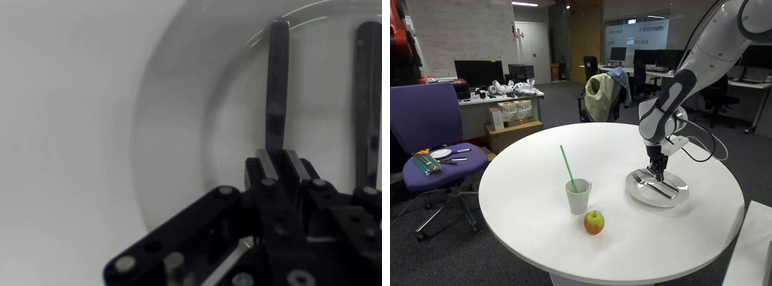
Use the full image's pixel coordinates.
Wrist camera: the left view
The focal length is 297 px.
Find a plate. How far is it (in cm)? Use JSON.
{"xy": [170, 130], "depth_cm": 19.7}
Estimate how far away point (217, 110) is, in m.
0.189
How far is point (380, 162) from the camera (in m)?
0.181
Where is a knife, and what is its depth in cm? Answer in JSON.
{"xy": [278, 73], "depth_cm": 17.3}
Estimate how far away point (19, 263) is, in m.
0.216
